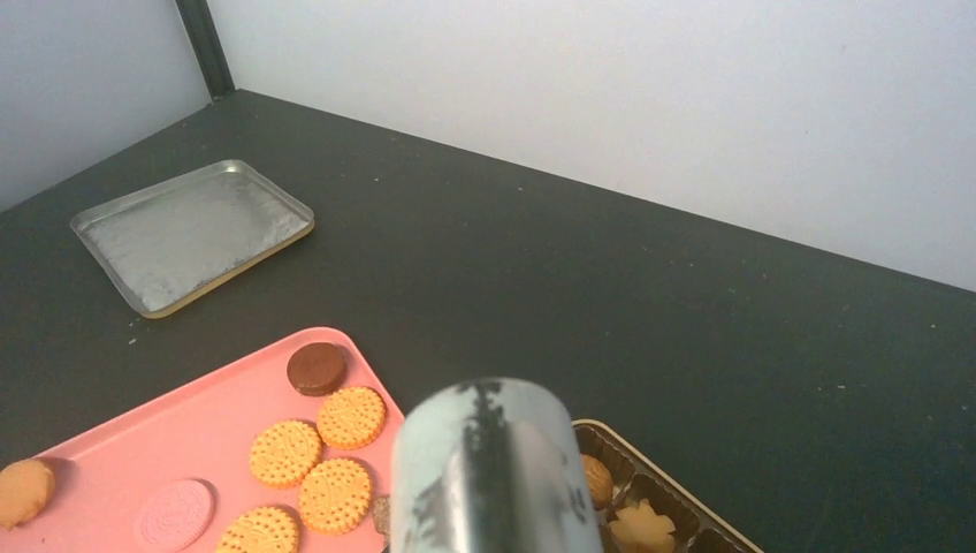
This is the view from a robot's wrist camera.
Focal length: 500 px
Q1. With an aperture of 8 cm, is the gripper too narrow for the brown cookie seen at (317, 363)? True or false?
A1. False

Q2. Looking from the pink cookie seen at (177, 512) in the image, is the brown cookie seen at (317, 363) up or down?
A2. Up

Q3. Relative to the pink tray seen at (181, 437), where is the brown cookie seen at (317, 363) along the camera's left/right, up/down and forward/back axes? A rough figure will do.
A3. Right: 9 cm / up: 5 cm / forward: 3 cm

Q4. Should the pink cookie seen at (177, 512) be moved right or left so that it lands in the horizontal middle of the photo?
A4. Right

